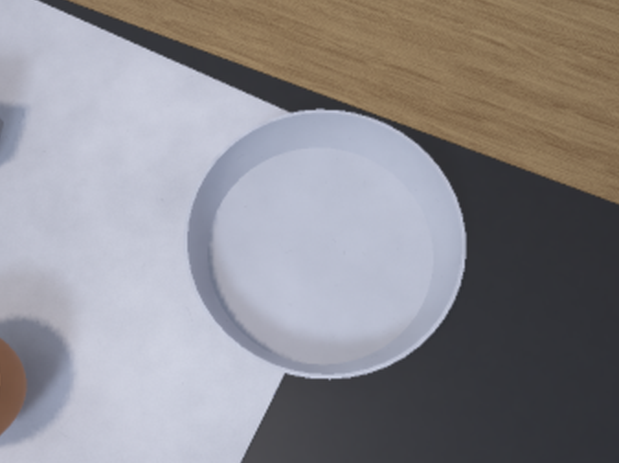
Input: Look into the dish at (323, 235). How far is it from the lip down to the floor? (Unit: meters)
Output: 0.025
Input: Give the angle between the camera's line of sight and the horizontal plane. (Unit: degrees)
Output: 71
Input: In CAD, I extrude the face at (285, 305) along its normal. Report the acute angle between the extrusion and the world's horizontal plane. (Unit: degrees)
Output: 90
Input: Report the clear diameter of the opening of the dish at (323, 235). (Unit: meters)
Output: 0.130
